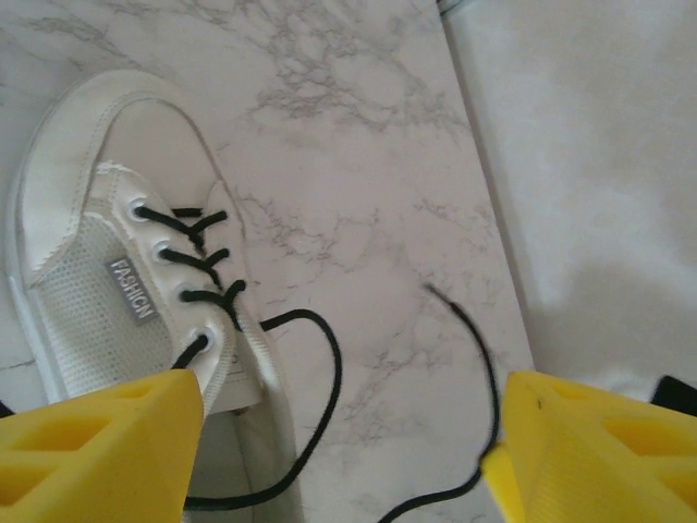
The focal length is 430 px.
Q: Which of the spot at x=398, y=170 and the spot at x=639, y=426 is at the greater distance from the camera? Format: JSON
A: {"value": "spot at x=398, y=170"}
Q: distance camera the spot at x=333, y=305
Use cm. A rough figure will do. Format: JSON
A: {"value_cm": 31}
Q: the depth at the spot at x=149, y=399? Use cm. A rough figure will do. Format: JSON
A: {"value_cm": 8}
Q: the spot at x=384, y=428 vs the spot at x=313, y=415, which is further away
Format: JSON
A: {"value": "spot at x=384, y=428"}
Q: the depth at the spot at x=465, y=503? Use cm. A rough figure will do. Format: JSON
A: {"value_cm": 37}
Q: What's the as-the-crow-flies distance from the spot at x=333, y=305 to the spot at x=639, y=426? Use cm. A rough figure will do. Format: JSON
A: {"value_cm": 25}
